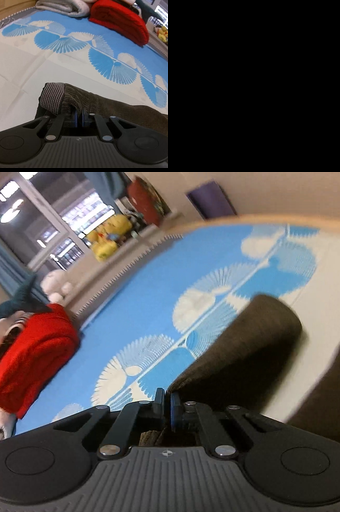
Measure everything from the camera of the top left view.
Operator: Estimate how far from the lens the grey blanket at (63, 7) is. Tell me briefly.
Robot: Close to 62.0 cm.
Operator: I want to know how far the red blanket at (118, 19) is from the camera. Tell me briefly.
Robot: That's 60.4 cm.
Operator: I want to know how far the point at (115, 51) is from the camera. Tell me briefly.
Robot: 51.2 cm or so.
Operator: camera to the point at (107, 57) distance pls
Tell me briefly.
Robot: That's 45.0 cm.
